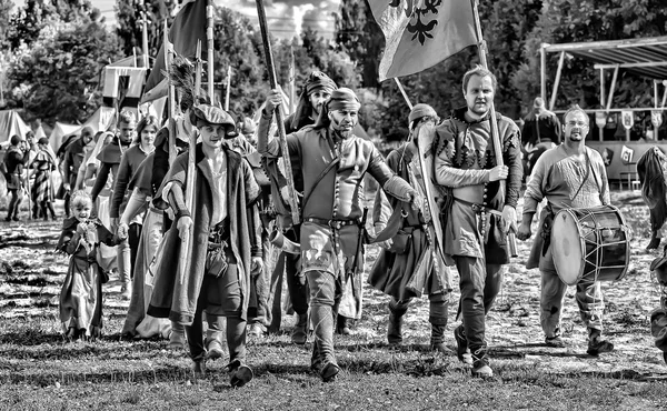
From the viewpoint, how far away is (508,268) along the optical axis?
94.8ft

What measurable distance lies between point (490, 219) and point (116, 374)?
2869 millimetres

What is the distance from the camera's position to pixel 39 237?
130ft

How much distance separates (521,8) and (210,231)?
5977 cm

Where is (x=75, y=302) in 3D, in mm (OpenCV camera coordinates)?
(-2158, 812, 18460)

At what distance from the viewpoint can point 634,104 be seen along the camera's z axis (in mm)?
57645

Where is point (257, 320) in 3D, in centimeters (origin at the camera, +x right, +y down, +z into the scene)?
(-63, 96, 1840)

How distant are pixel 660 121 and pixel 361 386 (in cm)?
3740

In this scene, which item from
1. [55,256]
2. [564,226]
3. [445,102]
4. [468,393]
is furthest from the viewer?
[445,102]

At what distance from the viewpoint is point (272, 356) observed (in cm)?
1679

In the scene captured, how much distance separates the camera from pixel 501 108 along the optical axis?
244ft

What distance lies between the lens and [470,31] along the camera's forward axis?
1662 centimetres

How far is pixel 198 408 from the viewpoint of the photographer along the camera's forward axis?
1313cm

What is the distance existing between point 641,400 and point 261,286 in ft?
16.6

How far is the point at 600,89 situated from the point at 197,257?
41.9m

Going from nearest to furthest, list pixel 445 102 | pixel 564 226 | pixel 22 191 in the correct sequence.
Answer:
pixel 564 226 < pixel 22 191 < pixel 445 102

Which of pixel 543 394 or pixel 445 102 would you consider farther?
pixel 445 102

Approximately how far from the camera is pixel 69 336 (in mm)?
18521

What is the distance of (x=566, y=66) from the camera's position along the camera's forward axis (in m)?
59.6

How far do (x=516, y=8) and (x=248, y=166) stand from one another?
59438 mm

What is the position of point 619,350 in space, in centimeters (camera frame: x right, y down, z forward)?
(226, 115, 1746)

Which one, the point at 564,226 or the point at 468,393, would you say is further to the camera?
the point at 564,226
